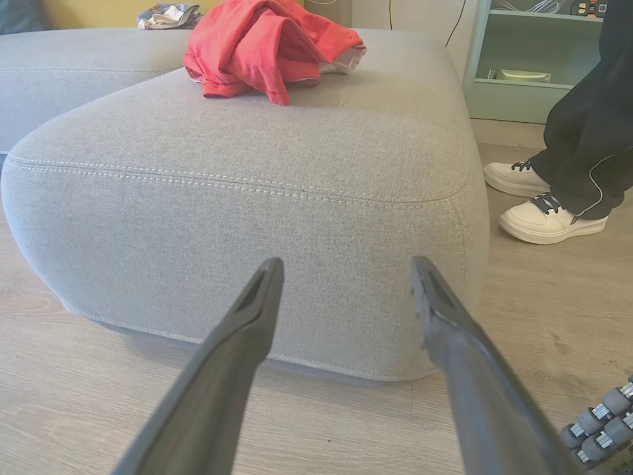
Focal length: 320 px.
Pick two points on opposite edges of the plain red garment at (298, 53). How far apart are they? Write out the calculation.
Physical span ~ 21.2 cm
Edge pixels: (188, 42), (360, 60)
Apparent span = sqrt((360 - 188)**2 + (60 - 42)**2) = 173 px
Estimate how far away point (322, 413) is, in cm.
44.7
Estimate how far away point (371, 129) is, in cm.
32.4
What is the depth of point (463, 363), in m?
0.07
